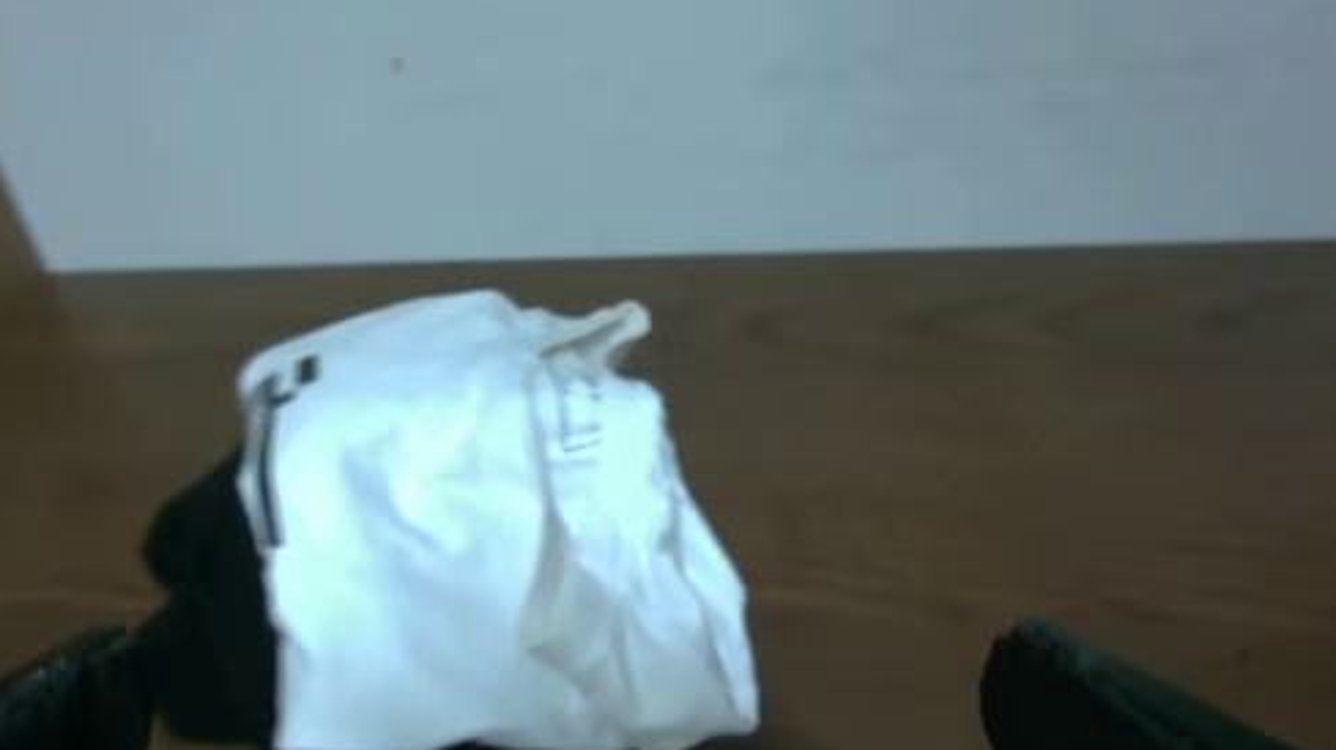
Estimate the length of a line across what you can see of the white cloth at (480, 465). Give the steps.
Physical size ≈ 19.7 cm
Opposite edges: (458, 297), (519, 747)
Size in the image = sqrt((519 - 458)^2 + (747 - 297)^2) = 454 px
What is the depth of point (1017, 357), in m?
0.578
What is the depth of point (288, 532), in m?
0.308
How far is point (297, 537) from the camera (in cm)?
30.8
